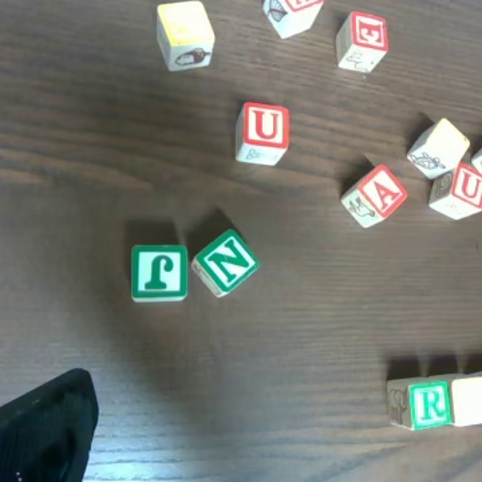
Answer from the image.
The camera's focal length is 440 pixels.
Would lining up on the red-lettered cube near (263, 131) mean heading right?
Nope.
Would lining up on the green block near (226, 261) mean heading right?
Nope.
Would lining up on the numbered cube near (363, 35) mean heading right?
Yep.
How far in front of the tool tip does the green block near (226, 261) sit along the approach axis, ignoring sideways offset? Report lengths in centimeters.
The green block near (226, 261): 15.9 centimeters.
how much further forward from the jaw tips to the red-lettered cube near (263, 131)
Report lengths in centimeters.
Approximately 21.8 centimeters.
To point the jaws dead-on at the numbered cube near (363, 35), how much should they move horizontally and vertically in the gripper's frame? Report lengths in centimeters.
Move 4.6 centimeters to the right and 6.8 centimeters up.
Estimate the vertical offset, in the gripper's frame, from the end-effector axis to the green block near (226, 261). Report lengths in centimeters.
In gripper coordinates, the vertical correction needed to align with the green block near (226, 261) is 5.4 centimeters down.
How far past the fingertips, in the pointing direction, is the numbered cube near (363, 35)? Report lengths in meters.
0.294 meters from the fingertips.
